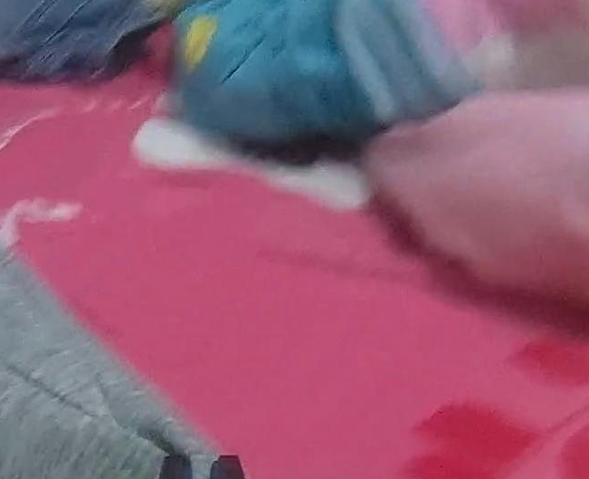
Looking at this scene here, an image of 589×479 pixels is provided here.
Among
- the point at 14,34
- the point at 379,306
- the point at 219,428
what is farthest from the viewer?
the point at 14,34

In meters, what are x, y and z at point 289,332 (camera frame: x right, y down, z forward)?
(-0.002, 0.050, 0.360)

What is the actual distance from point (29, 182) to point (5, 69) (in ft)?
0.798

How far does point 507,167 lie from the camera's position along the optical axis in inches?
13.95

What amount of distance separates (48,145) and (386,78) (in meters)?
0.288

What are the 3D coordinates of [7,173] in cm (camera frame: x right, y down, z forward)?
(-21.7, -5.5, 48.3)

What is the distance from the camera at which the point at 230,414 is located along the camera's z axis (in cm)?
29.5

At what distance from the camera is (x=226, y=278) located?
1.299 ft

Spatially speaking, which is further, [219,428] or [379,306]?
[379,306]

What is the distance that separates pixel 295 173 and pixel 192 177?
78mm

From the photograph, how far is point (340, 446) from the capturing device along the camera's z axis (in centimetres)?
29.0

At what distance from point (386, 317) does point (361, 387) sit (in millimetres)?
68

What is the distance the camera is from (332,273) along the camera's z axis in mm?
419

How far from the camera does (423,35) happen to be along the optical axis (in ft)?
1.381

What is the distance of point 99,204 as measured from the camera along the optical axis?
454 millimetres

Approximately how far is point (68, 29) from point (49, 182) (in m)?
0.296

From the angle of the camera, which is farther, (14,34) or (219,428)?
(14,34)

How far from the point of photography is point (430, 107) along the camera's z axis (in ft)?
1.384

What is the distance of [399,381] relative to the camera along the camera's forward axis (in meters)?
0.338

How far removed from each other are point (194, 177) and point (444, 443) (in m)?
0.291

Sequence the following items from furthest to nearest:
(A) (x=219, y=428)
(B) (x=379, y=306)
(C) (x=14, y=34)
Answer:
1. (C) (x=14, y=34)
2. (B) (x=379, y=306)
3. (A) (x=219, y=428)

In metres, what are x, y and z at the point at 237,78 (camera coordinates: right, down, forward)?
(-0.038, -0.116, 0.473)
